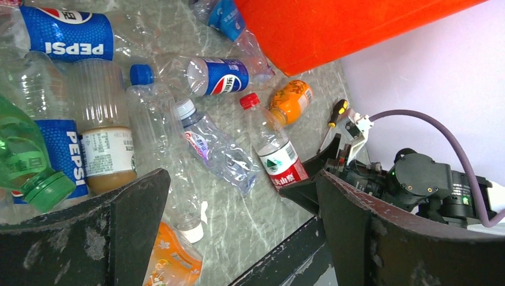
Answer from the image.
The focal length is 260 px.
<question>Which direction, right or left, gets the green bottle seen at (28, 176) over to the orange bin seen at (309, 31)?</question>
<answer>right</answer>
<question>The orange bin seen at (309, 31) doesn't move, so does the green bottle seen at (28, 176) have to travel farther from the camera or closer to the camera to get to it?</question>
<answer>farther</answer>
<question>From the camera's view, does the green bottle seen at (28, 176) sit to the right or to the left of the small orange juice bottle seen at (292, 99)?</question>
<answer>left</answer>
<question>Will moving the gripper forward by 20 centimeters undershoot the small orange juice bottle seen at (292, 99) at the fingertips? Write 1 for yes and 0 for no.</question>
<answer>1</answer>
